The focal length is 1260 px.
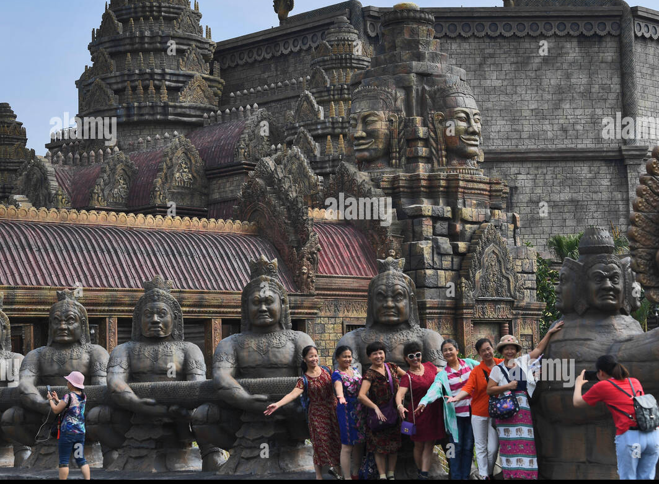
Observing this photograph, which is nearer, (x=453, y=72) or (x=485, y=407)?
(x=485, y=407)

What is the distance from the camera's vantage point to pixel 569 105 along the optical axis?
170ft

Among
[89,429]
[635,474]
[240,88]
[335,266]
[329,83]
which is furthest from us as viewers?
[240,88]

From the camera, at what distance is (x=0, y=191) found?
2044 inches

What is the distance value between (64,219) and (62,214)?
11cm

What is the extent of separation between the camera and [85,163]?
149ft

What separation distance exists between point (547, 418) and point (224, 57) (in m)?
46.4

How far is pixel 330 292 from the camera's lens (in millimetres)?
27728

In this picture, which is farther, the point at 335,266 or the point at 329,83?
the point at 329,83

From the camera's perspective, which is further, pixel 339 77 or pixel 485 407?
pixel 339 77

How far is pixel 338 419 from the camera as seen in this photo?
1288cm

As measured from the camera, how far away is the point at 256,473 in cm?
1411

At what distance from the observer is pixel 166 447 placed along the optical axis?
616 inches

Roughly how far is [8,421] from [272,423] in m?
4.73

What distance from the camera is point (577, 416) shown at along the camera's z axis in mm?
11946

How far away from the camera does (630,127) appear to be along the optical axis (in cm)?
5116

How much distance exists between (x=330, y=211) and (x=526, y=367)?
17.7 meters

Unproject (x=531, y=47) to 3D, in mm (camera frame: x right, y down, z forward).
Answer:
(8246, -7944, 51304)

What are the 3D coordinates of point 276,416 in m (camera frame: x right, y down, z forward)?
(-0.59, 1.94, 14.09)

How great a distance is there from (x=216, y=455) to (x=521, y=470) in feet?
14.9

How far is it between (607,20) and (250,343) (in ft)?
131

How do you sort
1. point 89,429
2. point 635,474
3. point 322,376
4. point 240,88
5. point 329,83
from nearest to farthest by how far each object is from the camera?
point 635,474
point 322,376
point 89,429
point 329,83
point 240,88

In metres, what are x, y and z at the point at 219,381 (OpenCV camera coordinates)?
(-1.24, 1.57, 14.27)
